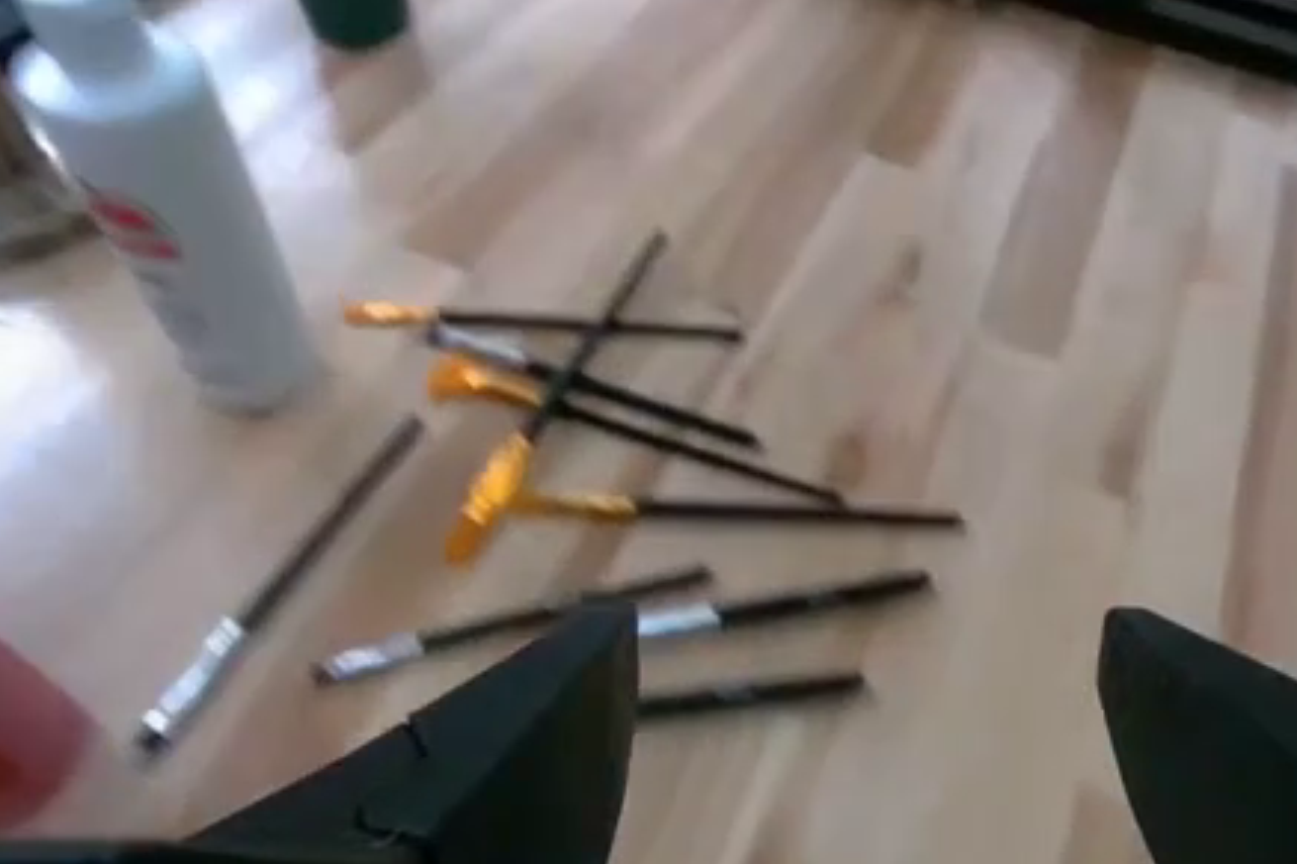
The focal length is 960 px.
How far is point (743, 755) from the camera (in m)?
0.32
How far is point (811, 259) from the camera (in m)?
0.47
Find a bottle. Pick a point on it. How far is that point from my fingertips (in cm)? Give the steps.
Where the fingertips would meet: at (867, 660), depth ≈ 11.0 cm
Bottle: at (114, 87), depth ≈ 27.6 cm
Ahead = object depth − fingertip depth = 27.6 − 11.0 = 16.6 cm
Right of the fingertips ≈ -20.3 cm
Down from the fingertips ≈ -13.6 cm
Total distance = √(ahead² + right² + down²) = √(16.6² + (-20.3)² + (-13.6)²) = 29.5 cm
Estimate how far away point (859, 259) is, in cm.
46.8
